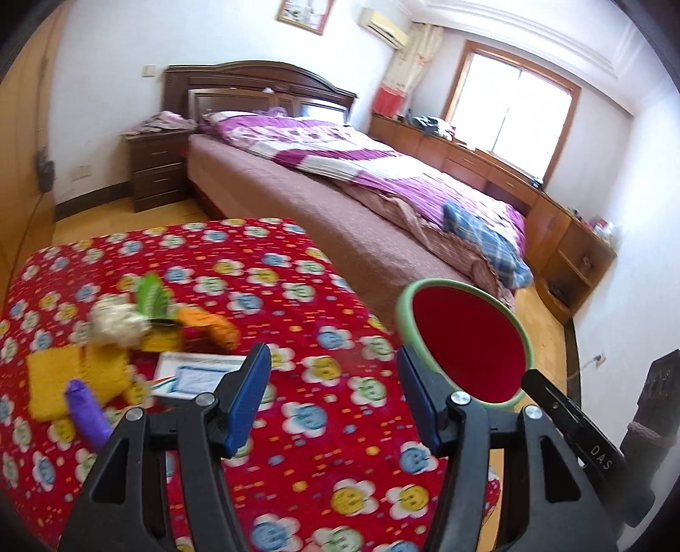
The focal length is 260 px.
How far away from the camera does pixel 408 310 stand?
32.4 cm

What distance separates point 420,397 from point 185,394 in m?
0.189

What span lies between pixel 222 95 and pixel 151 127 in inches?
24.28

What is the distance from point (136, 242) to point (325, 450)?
40.2 centimetres

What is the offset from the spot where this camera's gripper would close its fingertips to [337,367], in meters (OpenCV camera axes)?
(0.001, 0.056, 0.134)

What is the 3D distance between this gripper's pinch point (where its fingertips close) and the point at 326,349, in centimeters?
15.4

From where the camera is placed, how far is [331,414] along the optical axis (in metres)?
0.222

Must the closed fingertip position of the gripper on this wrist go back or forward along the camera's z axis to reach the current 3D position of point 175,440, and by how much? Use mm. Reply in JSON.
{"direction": "back", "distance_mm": 72}

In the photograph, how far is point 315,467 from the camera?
17.8 cm

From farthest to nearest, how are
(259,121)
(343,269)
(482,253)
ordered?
(259,121) → (343,269) → (482,253)

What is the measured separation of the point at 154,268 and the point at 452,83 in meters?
3.758

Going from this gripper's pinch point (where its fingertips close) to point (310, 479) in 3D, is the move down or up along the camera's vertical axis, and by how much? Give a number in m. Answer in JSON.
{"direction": "down", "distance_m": 0.129}

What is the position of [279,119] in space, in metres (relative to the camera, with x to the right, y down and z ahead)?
(-0.436, -1.229, 1.686)

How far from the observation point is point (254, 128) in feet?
4.637

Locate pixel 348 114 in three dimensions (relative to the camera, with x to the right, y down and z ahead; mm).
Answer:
(136, -1926, 2596)

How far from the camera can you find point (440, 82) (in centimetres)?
251.4

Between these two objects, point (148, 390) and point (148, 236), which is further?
point (148, 236)

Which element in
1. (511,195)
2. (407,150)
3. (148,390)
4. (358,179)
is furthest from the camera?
(407,150)

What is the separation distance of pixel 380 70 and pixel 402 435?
3.652 meters

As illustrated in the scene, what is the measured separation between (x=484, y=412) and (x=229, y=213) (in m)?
1.319

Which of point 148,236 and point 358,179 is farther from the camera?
point 358,179

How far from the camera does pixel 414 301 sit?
0.387 m

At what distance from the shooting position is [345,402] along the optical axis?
23.6 cm

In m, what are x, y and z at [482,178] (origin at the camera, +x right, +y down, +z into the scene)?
(1.616, -1.130, 2.421)

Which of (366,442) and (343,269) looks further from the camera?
(343,269)

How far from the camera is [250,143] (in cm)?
124.7

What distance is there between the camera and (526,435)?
0.051 metres
